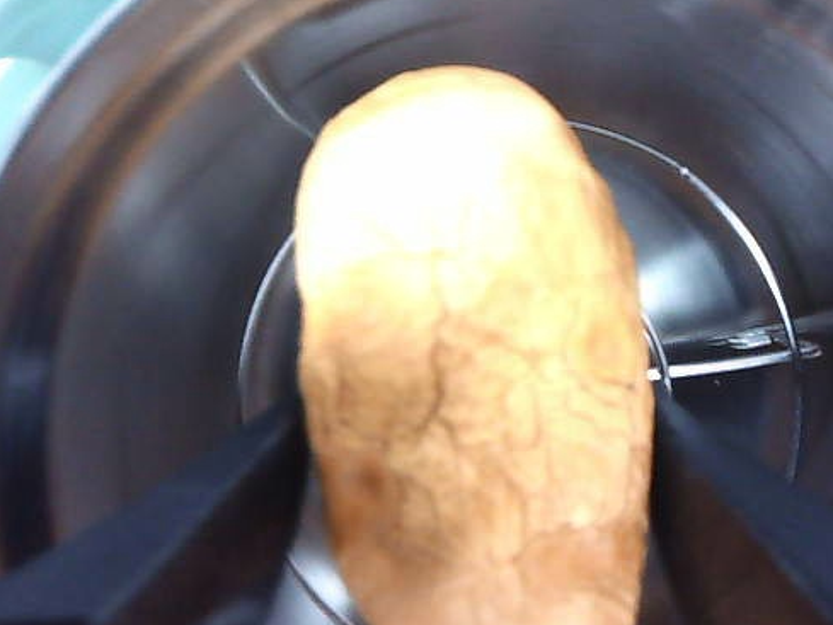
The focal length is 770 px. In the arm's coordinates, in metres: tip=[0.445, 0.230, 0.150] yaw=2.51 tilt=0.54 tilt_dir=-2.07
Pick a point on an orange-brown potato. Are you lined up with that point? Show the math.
Orange-brown potato: pixel (467, 370)
Spot straight below the gripper: (478, 415)
Offset right in the picture ≈ 0.000 m
Offset up in the picture ≈ 0.007 m
Picture right, in the arm's axes = (cos(yaw), sin(yaw)) = (cos(2.51), sin(2.51)) = (-0.807, 0.590)
Picture up, in the arm's axes = (-sin(yaw), cos(yaw)) = (-0.590, -0.807)
Move = offset right × picture right + offset up × picture up = 0.000 × (-0.807, 0.590) + 0.007 × (-0.590, -0.807) = (-0.004, -0.006) m
New position = tip + move = (0.445, 0.230) + (-0.004, -0.006) = (0.441, 0.224) m
Distance to move = √((-0.004)² + (-0.006)²) = 0.007 m
Lined up (within 0.02 m)? 0.007 < 0.02, so yes
